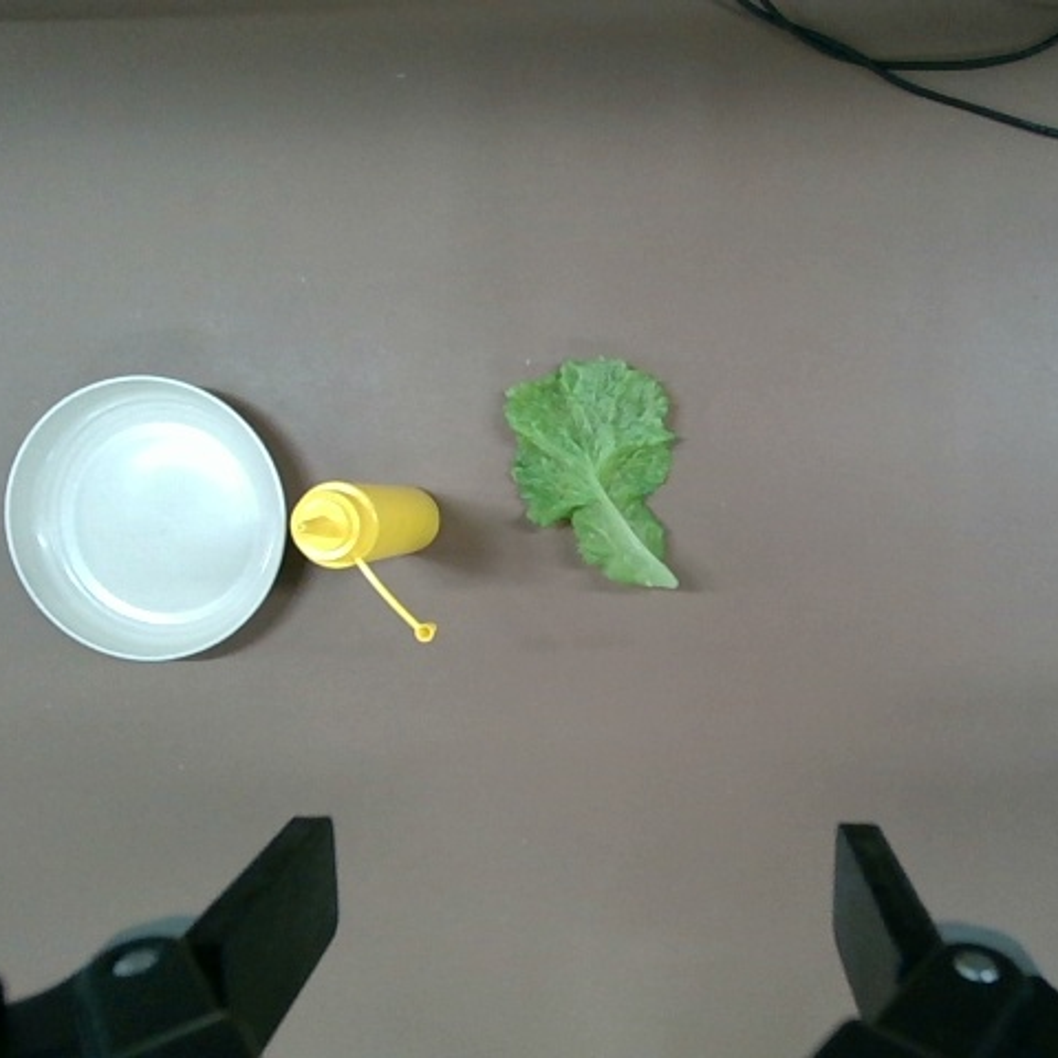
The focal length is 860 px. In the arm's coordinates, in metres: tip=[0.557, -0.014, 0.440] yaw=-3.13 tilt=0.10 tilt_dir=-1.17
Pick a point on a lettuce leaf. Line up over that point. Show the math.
Lettuce leaf: at (591, 430)
Going straight down, the gripper lands at: (652, 603)
Offset right in the picture ≈ -0.040 m
Offset up in the picture ≈ 0.120 m
Picture right, in the arm's axes = (cos(yaw), sin(yaw)) = (cos(-3.13), sin(-3.13)) = (-1.000, -0.012)
Picture up, in the arm's axes = (-sin(yaw), cos(yaw)) = (0.012, -1.000)
Move = offset right × picture right + offset up × picture up = -0.040 × (-1.000, -0.012) + 0.120 × (0.012, -1.000) = (0.041, -0.120) m
New position = tip + move = (0.557, -0.014) + (0.041, -0.120) = (0.598, -0.134) m
Length of the move = √(0.041² + (-0.120)²) = 0.127 m
Lined up already (within 0.02 m)? 0.127 ≥ 0.02, so no
